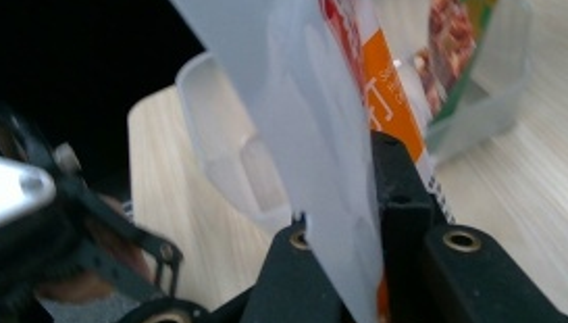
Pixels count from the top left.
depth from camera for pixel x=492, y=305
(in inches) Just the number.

2.2

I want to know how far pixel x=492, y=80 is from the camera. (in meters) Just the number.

0.347

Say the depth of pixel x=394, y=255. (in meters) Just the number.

0.078

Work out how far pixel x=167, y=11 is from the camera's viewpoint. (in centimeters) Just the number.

98.3

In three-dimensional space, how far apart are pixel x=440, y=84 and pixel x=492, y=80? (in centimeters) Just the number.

6.1

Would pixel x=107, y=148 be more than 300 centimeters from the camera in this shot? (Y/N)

N

